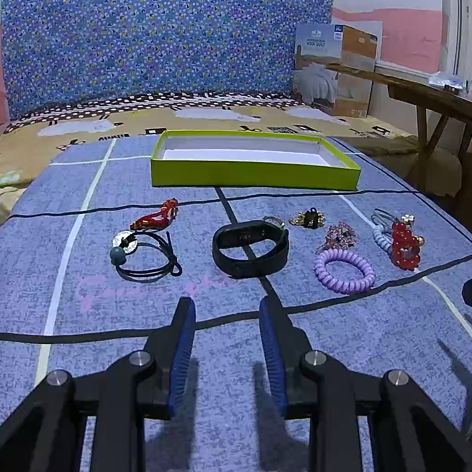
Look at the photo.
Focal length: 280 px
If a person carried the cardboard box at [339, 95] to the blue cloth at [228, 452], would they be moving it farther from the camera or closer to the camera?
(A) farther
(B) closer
B
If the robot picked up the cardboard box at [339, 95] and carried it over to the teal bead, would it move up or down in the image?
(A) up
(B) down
B
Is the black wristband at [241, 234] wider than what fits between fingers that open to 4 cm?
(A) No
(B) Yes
B
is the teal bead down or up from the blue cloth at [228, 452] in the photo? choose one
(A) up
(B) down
A
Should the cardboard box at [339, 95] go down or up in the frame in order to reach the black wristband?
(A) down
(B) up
A
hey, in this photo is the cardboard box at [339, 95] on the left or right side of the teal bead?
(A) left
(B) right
B
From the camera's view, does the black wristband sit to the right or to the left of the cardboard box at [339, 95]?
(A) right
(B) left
B
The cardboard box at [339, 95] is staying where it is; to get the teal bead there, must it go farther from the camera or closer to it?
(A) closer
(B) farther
B
